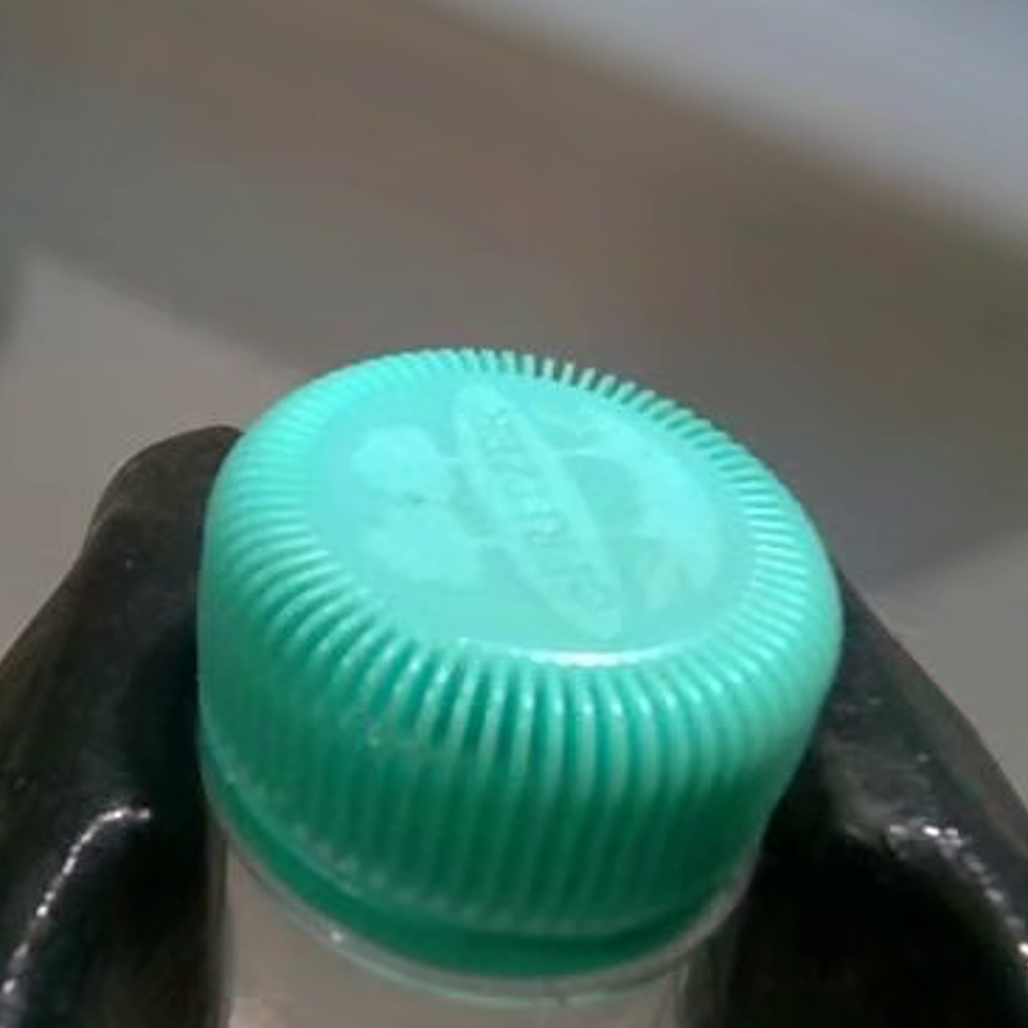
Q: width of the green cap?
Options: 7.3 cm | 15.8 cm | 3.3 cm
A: 3.3 cm
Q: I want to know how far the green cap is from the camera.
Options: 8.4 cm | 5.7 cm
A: 5.7 cm
